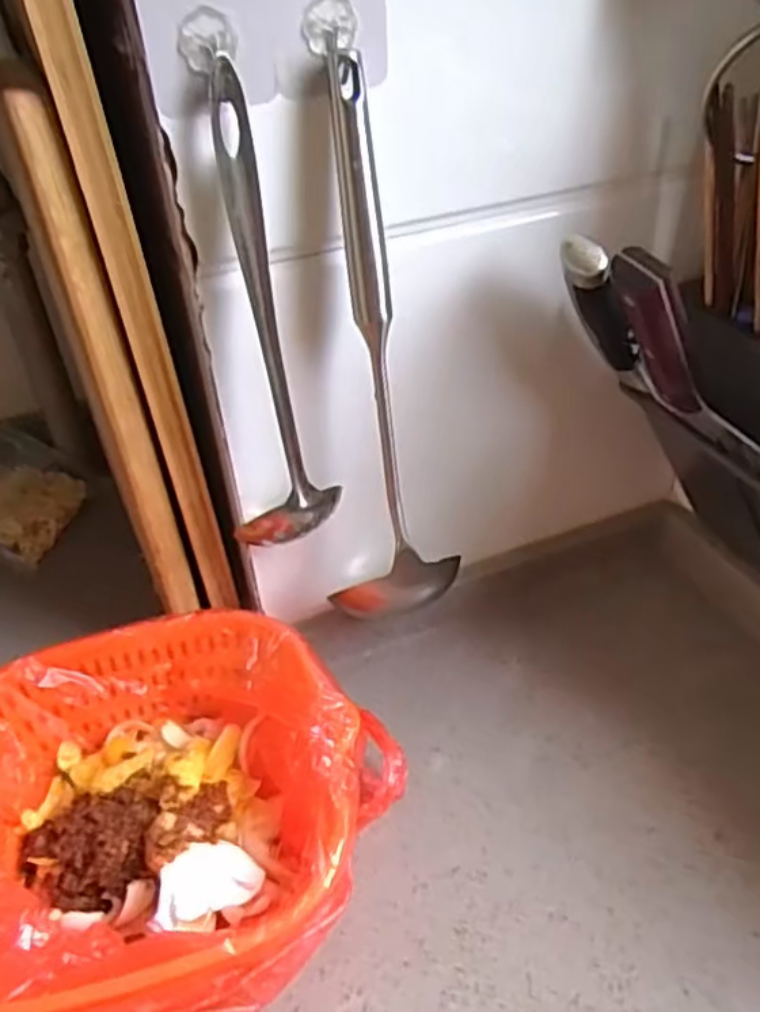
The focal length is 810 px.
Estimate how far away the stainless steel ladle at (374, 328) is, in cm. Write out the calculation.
Edges: (356, 50), (363, 618)
Physical size ~ 32.7 cm
Apparent size = sqrt((363 - 356)**2 + (618 - 50)**2) = 568 px
Depth = focal length * physical size / apparent size = 810 * 32.7 / 568 = 46.6 cm
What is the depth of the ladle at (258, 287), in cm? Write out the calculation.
Edges: (231, 61), (265, 544)
Physical size ~ 25.5 cm
Apparent size = sqrt((265 - 231)**2 + (544 - 61)**2) = 484 px
Depth = focal length * physical size / apparent size = 810 * 25.5 / 484 = 42.7 cm
